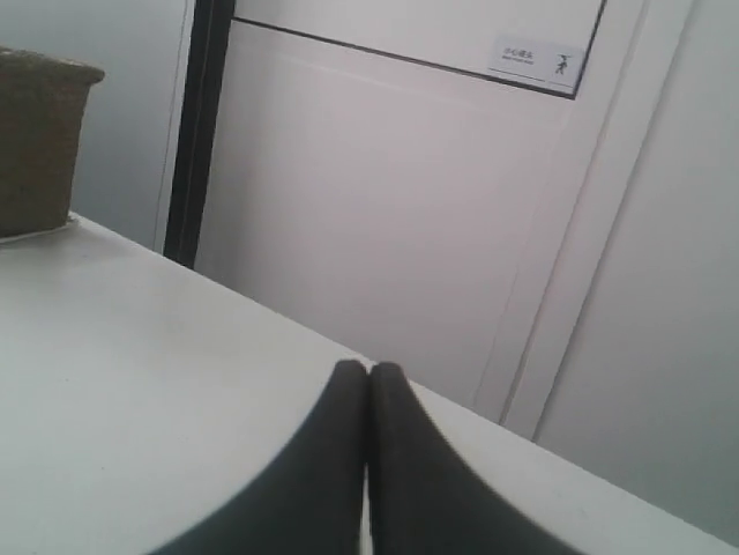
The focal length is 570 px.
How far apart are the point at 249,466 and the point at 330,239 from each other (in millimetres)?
789

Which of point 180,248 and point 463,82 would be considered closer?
point 463,82

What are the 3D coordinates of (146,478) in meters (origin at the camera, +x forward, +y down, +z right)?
(0.431, 0.169, -0.166)

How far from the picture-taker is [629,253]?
3.155 feet

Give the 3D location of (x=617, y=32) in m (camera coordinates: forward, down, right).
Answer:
(0.925, -0.354, 0.401)

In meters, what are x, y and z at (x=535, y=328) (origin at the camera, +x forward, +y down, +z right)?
(1.056, 0.141, 0.309)

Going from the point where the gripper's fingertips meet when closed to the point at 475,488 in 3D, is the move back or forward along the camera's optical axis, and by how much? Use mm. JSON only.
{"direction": "back", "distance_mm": 46}

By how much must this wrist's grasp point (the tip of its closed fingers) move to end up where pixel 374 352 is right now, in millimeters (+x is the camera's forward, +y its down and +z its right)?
(1103, 181, 15)

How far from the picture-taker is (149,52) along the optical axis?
4.088ft

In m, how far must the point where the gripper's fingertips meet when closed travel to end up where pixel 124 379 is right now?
0.485

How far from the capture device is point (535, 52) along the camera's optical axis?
3.235ft

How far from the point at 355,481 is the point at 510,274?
101.7 cm

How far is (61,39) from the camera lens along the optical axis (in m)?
1.366

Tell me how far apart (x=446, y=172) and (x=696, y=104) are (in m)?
0.418

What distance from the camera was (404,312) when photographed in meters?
1.173

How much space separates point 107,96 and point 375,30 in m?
0.654

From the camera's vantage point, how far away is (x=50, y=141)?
2.475ft

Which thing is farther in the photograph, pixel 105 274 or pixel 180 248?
pixel 180 248

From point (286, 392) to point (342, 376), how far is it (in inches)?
19.94

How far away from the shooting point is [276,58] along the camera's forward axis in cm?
123.1

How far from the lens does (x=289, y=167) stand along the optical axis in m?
1.261

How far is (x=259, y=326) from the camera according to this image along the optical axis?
0.716m

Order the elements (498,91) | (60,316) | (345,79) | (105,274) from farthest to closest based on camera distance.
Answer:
(345,79), (498,91), (105,274), (60,316)

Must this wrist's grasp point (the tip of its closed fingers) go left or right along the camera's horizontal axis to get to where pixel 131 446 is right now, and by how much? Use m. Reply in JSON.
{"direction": "left", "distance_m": 0.188}

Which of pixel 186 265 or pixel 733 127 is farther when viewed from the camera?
pixel 186 265

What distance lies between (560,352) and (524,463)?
485 millimetres

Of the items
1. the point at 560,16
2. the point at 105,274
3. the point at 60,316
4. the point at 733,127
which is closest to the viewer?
the point at 60,316
